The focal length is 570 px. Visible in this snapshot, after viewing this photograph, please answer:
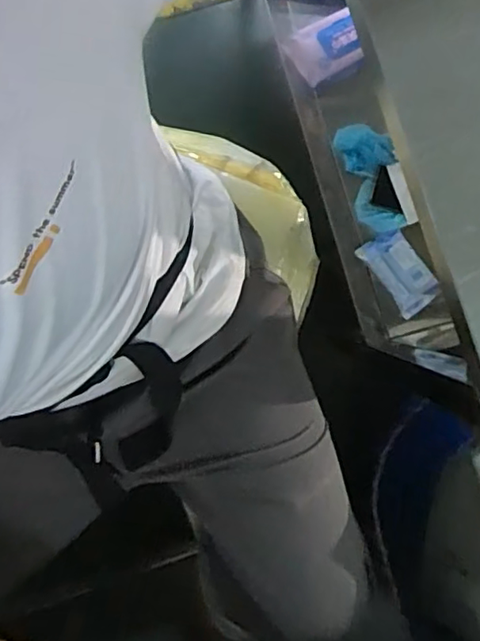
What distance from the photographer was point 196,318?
56.4 centimetres

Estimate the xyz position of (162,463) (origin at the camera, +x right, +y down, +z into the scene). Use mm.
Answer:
(-76, 134, 627)

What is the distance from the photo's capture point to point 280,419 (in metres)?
0.607

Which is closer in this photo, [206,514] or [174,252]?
[174,252]

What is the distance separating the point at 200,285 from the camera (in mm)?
562

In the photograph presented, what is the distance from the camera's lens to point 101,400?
0.573m

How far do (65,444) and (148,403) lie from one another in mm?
82

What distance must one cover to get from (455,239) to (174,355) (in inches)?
11.03

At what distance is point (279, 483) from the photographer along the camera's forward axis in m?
0.608

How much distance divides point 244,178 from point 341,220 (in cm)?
29.9

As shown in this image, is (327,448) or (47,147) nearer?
(47,147)

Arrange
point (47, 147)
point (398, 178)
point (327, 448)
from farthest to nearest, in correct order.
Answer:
point (398, 178)
point (327, 448)
point (47, 147)

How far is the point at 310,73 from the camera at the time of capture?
914 mm

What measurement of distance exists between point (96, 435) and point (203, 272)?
180mm

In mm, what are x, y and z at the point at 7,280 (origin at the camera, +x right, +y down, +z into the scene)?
(-102, -19, 257)

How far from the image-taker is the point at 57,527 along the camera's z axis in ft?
2.197

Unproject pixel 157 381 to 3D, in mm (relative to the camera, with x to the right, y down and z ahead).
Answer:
(-77, 51, 571)

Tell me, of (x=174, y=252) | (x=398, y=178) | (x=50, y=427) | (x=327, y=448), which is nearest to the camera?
(x=174, y=252)

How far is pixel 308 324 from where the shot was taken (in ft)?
4.340

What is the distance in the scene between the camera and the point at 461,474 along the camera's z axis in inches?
41.02

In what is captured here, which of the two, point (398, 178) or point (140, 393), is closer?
point (140, 393)

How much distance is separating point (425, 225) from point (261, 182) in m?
0.348

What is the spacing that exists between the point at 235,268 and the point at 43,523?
33.4 cm
